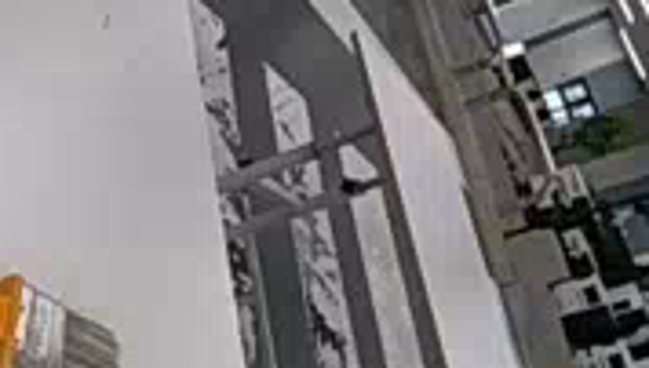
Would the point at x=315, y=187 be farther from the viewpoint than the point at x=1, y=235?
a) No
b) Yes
b

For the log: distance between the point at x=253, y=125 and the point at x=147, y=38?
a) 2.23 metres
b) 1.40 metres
a

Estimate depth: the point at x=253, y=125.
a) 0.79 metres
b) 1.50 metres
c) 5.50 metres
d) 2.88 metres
d

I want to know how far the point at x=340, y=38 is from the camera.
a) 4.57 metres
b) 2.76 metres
a

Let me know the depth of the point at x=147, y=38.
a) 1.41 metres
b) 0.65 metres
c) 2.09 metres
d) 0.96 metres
b

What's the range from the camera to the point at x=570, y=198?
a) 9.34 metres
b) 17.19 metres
a

